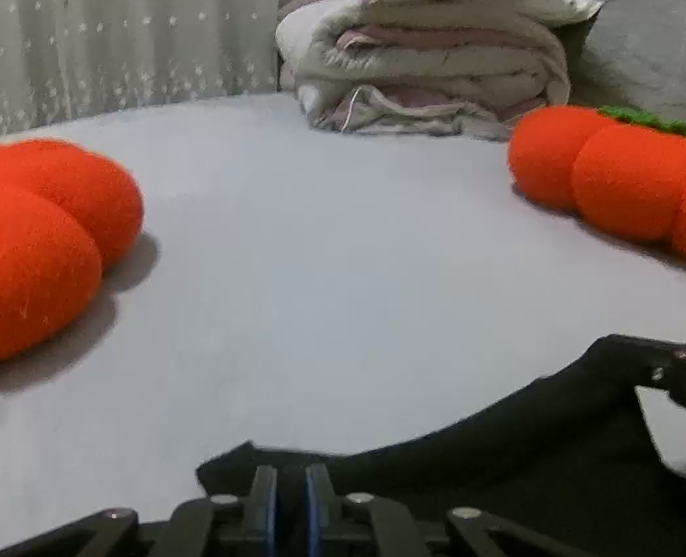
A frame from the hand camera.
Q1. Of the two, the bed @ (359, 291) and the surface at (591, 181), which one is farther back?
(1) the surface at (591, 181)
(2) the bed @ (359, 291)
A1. 1

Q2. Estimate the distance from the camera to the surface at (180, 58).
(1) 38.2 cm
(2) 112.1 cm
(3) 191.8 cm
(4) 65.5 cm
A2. 3

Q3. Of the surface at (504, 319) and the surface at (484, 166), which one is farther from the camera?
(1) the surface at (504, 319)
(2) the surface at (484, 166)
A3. 2

